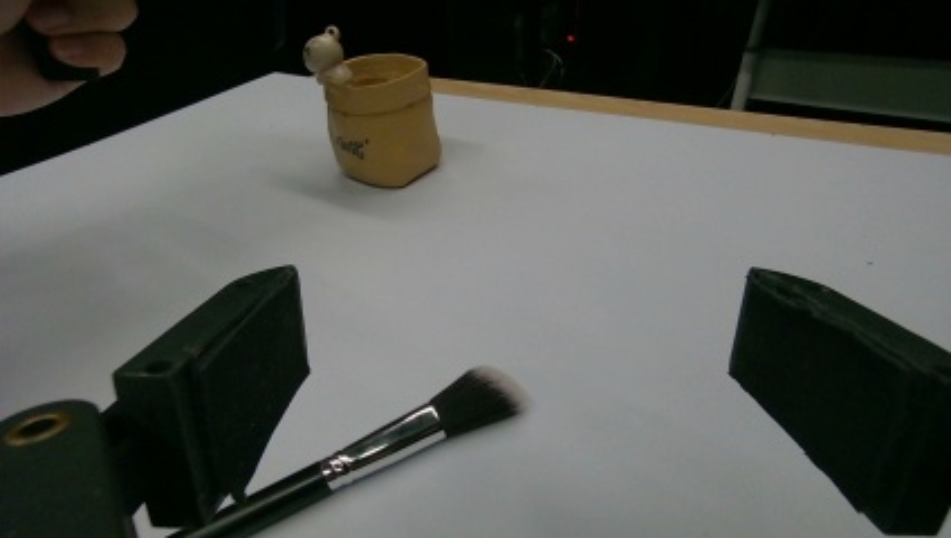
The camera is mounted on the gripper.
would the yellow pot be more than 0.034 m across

yes

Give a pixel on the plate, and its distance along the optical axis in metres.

I don't see the plate anywhere in the frame.

